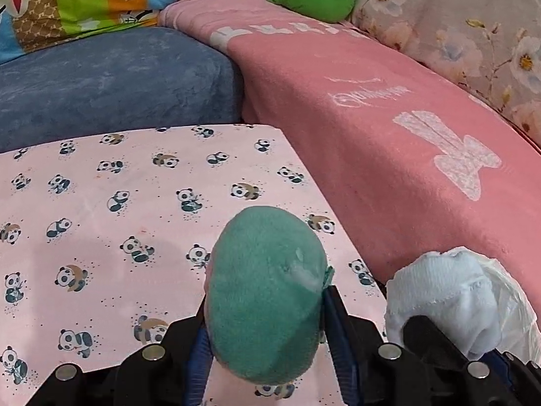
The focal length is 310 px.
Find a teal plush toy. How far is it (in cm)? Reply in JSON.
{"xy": [266, 294], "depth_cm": 9.5}
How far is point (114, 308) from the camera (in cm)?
25.0
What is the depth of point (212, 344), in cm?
9.8
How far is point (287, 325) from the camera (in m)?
0.096
